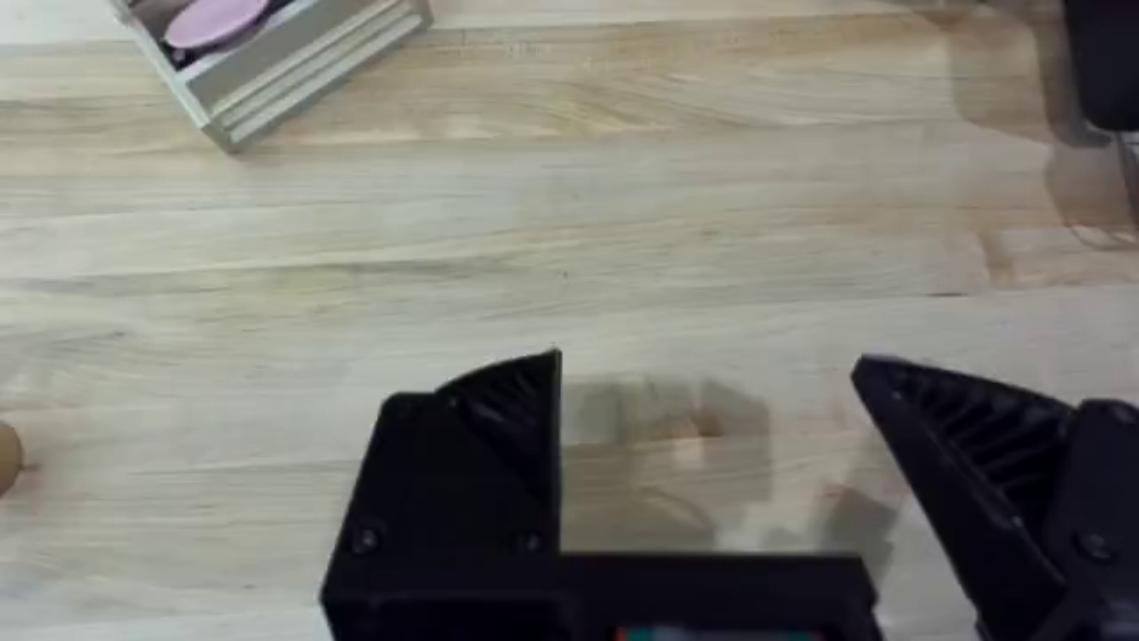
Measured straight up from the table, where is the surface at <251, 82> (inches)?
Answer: 0.9 inches
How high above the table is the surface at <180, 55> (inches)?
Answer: 1.6 inches
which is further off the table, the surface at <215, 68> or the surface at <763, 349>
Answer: the surface at <215, 68>
